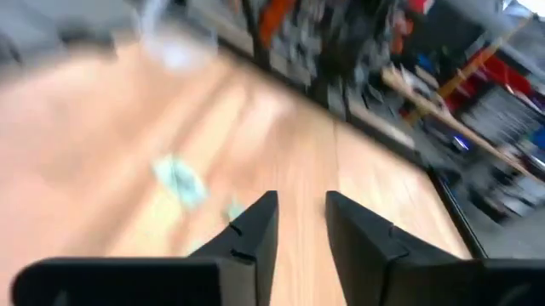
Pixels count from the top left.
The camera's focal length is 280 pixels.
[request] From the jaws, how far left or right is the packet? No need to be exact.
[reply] 105 mm left
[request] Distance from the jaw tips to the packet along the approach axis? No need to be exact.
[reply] 161 mm
